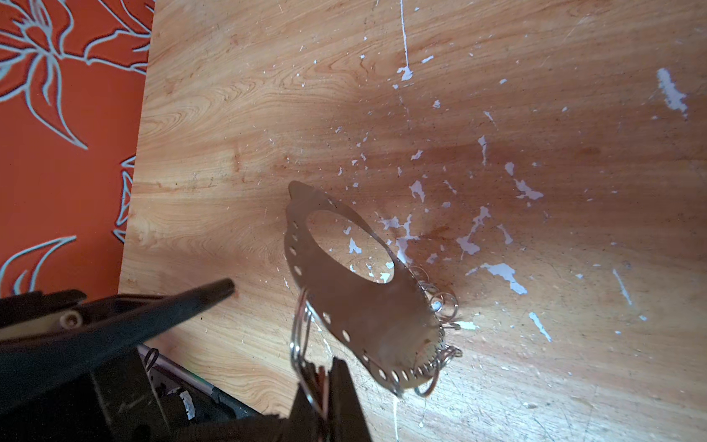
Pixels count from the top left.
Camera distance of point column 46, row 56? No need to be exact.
It's roughly 0.45 m from the lens.
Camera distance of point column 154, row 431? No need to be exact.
It's roughly 0.11 m from the lens.
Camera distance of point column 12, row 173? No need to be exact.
It's roughly 0.42 m from the lens.
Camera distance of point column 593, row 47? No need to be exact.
It's roughly 0.21 m from the lens.
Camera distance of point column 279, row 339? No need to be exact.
It's roughly 0.32 m from the lens.
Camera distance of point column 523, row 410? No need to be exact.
It's roughly 0.21 m from the lens.
